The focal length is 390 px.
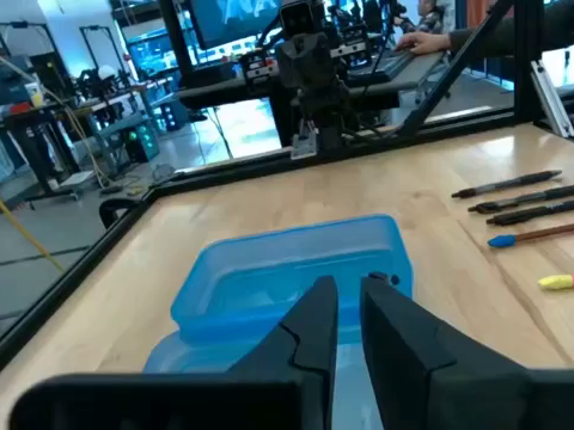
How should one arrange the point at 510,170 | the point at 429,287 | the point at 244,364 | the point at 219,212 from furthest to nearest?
the point at 219,212
the point at 510,170
the point at 429,287
the point at 244,364

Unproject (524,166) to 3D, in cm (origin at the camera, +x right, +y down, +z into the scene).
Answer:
(33.5, -6.8, 52.7)

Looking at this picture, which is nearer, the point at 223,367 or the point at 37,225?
the point at 223,367

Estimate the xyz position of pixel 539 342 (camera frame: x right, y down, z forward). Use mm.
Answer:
(185, 93, 271)

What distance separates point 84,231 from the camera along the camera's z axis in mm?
3103

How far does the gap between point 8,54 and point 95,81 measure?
744mm

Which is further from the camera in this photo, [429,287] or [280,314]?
[429,287]

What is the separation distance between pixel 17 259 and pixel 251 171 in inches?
114.99

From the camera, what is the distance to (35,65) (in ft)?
11.949

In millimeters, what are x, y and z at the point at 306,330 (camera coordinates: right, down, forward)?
(4, 21, 71)

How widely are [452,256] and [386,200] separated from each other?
0.555ft

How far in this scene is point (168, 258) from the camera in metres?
0.550

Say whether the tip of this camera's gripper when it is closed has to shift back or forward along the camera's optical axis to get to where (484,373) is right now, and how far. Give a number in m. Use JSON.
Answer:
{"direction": "back", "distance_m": 0.055}

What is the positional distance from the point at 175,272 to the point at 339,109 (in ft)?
1.381

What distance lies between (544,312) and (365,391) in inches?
6.23

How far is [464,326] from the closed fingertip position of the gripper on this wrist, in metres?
0.242

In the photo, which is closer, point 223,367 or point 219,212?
point 223,367

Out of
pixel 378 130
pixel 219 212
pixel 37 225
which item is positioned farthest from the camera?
pixel 37 225

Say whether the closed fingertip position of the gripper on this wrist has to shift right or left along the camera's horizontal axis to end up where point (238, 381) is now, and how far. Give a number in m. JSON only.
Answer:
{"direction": "left", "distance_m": 0.020}

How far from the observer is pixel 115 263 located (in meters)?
0.578

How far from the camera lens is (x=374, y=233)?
395 mm

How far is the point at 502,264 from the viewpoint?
356 mm

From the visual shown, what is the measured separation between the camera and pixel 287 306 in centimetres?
30.0

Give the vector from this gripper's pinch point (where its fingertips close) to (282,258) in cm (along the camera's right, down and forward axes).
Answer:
(-2.0, 2.8, 32.2)

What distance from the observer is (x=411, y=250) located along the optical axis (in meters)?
0.417

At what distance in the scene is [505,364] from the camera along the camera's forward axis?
2.18 inches

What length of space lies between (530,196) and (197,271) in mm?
394
